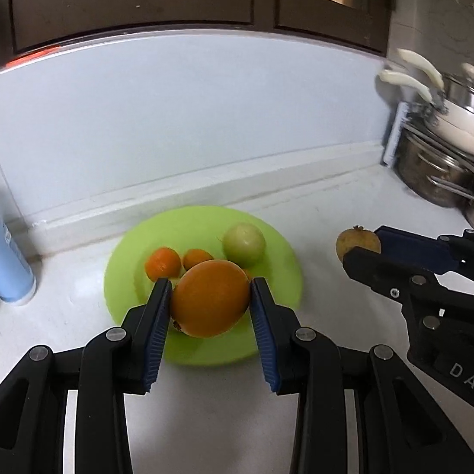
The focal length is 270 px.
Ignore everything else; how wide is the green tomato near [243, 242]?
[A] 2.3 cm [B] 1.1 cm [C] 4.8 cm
[C]
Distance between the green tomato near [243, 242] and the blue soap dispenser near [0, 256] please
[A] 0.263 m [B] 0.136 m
[A]
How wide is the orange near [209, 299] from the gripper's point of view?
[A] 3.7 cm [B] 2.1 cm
[A]
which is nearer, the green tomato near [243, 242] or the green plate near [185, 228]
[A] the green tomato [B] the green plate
[A]
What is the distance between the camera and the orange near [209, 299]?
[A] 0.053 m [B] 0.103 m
[B]
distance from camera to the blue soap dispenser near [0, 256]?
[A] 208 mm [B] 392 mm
[A]
